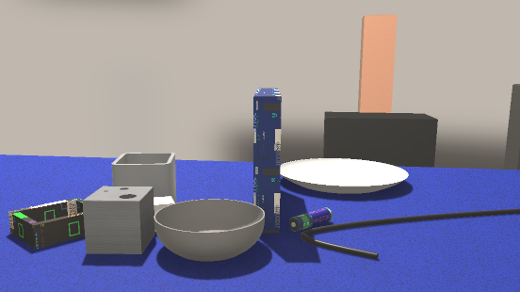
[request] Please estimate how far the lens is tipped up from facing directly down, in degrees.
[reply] 81 deg
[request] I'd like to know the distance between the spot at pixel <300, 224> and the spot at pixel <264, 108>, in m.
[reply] 0.15 metres
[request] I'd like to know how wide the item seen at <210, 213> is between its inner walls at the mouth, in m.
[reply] 0.12 metres
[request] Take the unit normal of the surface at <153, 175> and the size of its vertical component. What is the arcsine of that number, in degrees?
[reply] 0 deg
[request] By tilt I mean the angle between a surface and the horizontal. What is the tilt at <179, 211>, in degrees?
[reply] 82 deg
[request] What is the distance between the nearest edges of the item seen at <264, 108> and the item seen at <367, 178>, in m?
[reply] 0.01 metres
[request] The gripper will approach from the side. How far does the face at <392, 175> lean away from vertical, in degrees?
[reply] 62 deg
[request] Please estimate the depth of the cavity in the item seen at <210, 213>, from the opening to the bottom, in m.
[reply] 0.03 metres
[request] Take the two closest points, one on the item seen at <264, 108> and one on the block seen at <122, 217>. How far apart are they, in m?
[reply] 0.12 metres
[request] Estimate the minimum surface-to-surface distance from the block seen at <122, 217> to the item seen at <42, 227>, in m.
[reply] 0.01 metres
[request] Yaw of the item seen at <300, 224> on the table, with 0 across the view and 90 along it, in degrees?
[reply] 42 deg
